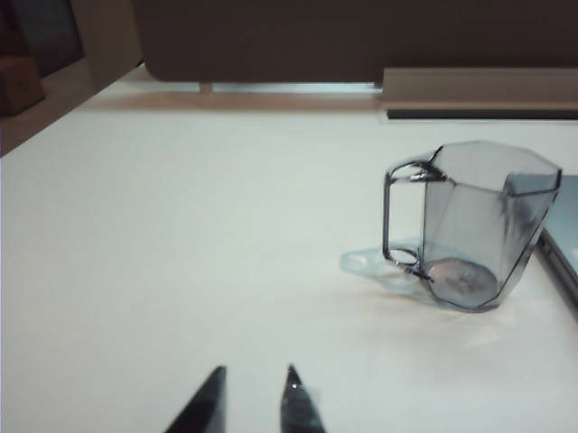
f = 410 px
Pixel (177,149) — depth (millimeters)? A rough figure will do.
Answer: About 547 millimeters
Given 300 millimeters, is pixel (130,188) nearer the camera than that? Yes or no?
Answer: No
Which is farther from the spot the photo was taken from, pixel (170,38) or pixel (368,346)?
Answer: Pixel (170,38)
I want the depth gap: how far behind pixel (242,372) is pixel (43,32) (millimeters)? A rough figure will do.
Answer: About 2422 millimeters
